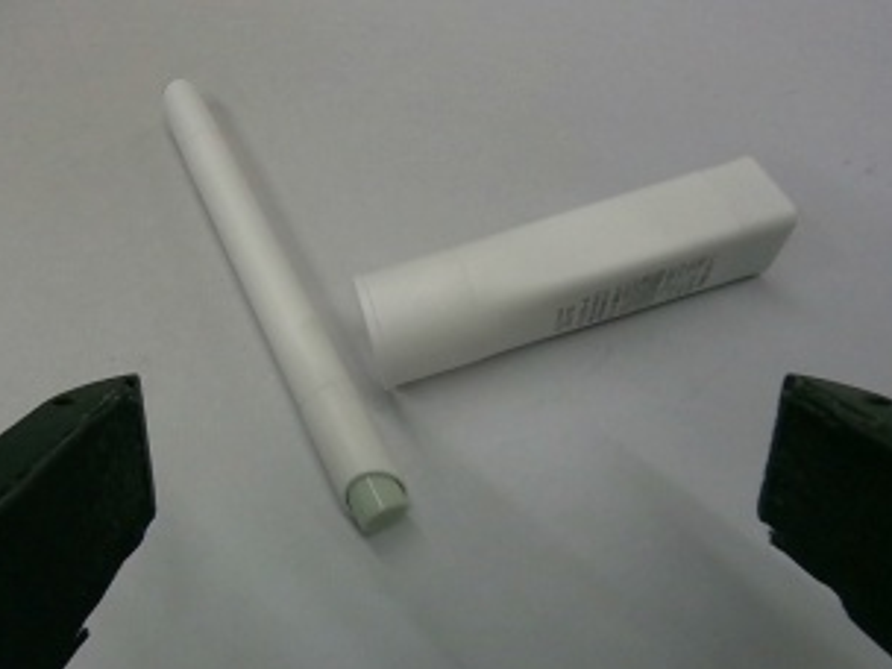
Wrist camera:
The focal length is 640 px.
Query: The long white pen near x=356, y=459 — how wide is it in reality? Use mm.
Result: Somewhere near 12 millimetres.
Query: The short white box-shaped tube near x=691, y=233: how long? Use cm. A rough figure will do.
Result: I make the short white box-shaped tube near x=691, y=233 about 9 centimetres.
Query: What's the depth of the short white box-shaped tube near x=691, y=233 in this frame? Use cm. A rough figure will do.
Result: The depth is 13 centimetres.
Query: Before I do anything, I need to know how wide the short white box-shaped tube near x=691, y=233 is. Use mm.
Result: Just about 23 millimetres.
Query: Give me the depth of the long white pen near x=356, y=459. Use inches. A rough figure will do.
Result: Roughly 5 inches from the viewpoint.
